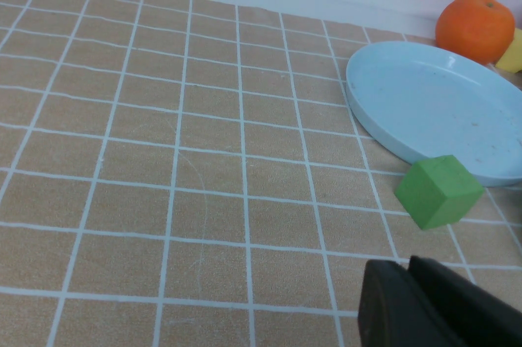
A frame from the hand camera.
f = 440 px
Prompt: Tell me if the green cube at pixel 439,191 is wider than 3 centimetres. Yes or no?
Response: yes

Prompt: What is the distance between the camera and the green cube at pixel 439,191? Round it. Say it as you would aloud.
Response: twenty-eight centimetres

